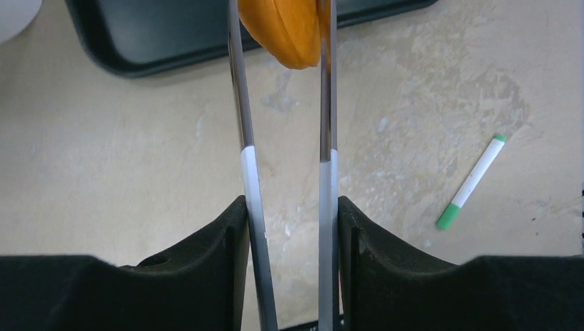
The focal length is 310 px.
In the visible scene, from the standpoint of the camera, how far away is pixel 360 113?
321mm

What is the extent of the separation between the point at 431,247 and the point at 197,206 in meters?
0.266

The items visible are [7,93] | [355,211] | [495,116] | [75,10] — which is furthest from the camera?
[495,116]

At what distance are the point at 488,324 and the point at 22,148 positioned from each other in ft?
1.213

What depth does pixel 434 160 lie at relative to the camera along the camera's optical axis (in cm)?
33.9

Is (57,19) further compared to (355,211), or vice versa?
(57,19)

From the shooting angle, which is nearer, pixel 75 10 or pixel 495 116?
pixel 75 10

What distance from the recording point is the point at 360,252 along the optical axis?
0.304ft

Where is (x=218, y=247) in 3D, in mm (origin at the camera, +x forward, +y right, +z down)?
(86, -21, 23)

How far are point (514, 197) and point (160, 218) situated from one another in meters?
0.399

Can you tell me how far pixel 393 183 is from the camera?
0.336 m

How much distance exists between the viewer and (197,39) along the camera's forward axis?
290 millimetres

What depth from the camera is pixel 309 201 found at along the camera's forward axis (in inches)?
12.87

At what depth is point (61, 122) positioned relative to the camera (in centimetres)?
28.6

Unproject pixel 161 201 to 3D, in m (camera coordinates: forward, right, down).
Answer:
(0.307, -0.130, 0.036)

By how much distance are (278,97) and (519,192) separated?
1.003ft

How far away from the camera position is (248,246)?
135mm

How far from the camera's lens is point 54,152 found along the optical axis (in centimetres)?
28.8

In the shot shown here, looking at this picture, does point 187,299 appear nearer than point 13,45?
Yes

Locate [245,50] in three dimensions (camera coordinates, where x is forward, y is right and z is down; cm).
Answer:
(28.6, -4.3, -10.6)

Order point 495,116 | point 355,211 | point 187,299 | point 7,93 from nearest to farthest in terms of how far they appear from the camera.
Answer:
1. point 187,299
2. point 355,211
3. point 7,93
4. point 495,116

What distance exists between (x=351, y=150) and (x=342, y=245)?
0.205 meters

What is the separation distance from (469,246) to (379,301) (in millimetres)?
351
